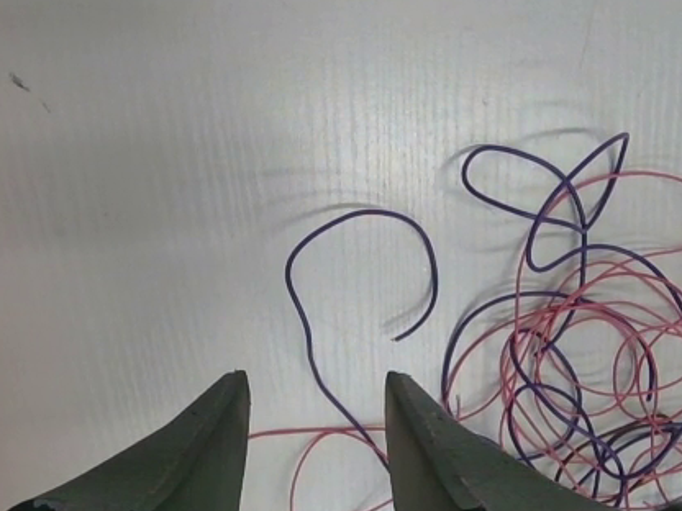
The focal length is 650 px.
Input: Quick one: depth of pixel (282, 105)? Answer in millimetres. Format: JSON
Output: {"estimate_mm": 234}
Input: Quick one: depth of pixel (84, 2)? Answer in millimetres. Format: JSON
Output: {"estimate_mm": 218}
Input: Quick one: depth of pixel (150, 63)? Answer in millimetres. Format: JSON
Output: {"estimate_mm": 225}
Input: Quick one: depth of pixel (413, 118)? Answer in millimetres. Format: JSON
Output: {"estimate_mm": 243}
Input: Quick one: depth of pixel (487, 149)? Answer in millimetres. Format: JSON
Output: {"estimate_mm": 248}
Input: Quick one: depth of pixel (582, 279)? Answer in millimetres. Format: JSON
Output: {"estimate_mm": 265}
